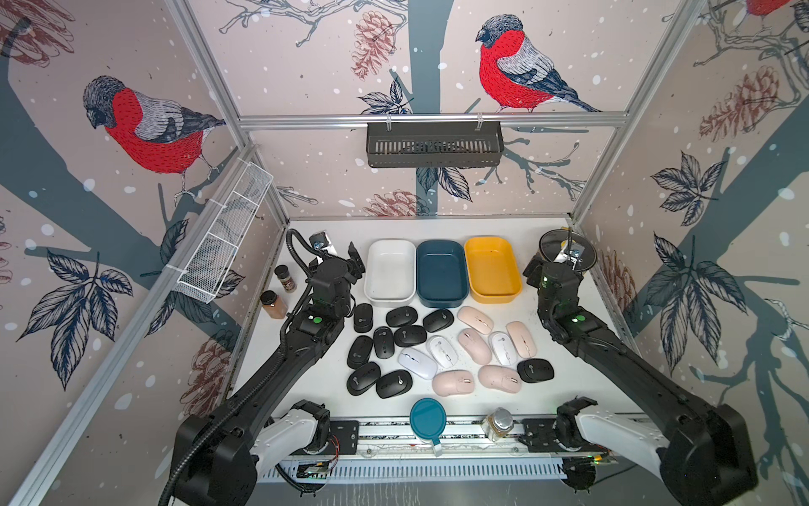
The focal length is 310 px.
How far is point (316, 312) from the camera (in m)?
0.62
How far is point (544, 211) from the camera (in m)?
1.27
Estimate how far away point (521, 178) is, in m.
1.15
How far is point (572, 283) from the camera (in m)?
0.59
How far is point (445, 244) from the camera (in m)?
1.07
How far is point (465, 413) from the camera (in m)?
0.79
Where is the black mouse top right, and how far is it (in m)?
(440, 319), 0.925 m
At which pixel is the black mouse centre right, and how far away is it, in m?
(404, 336), 0.889 m
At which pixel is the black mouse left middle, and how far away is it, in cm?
(361, 347), 87.6 cm
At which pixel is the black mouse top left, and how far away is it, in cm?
(363, 312), 95.5 cm
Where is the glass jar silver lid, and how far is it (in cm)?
(500, 419), 67.4 cm
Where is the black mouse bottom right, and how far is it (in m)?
(397, 383), 0.807 m
